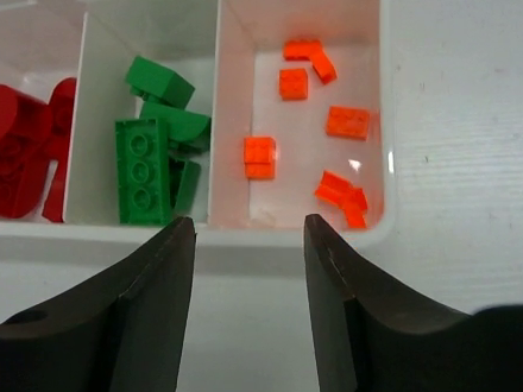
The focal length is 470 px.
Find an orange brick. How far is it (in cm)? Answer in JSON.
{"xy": [348, 122], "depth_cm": 27.9}
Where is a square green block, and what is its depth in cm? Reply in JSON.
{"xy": [187, 126], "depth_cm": 27.8}
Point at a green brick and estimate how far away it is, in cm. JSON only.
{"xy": [139, 138], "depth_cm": 27.9}
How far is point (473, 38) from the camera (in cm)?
27.8
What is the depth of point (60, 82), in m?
0.357
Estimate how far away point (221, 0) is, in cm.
25.2
